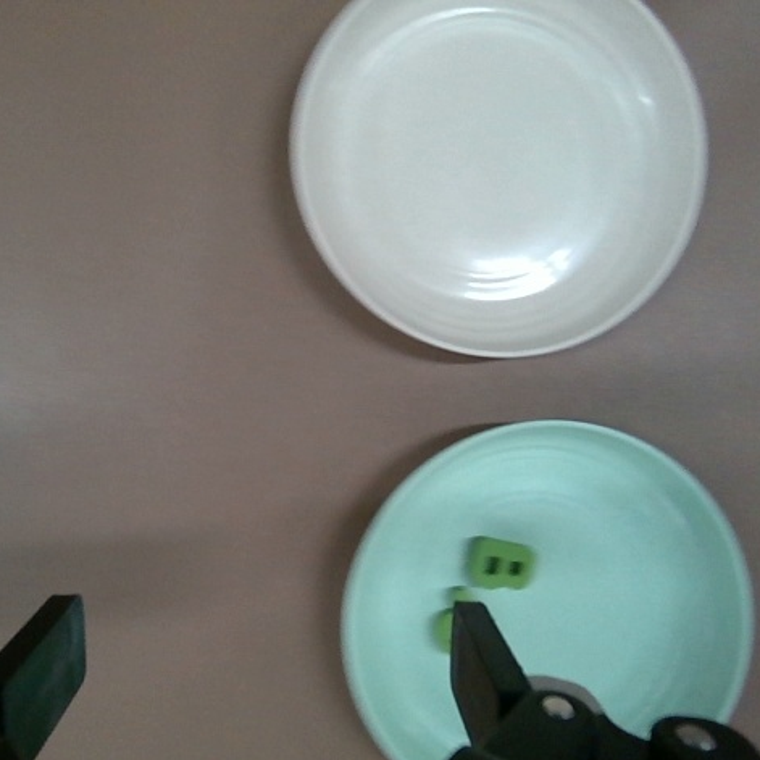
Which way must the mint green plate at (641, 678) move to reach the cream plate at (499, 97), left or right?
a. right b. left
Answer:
b.
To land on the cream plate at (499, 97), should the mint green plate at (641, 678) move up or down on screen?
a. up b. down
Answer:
a.
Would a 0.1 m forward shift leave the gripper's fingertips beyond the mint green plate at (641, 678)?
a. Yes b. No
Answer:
b.
